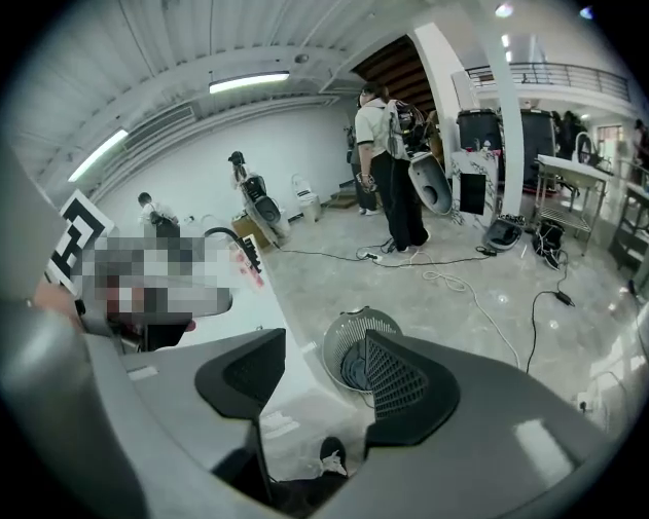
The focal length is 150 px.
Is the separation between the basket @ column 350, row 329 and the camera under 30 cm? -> no
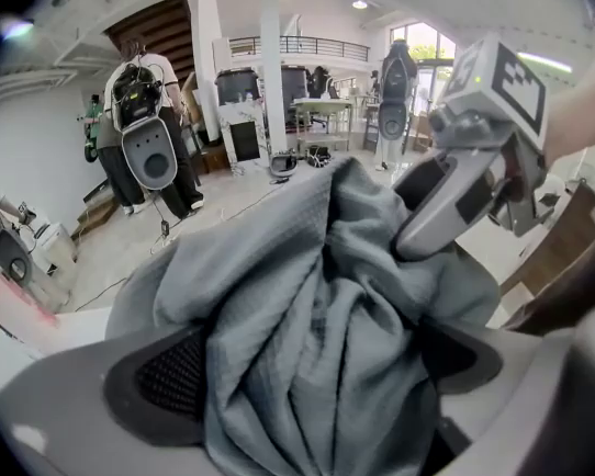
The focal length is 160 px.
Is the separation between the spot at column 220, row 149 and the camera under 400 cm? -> yes
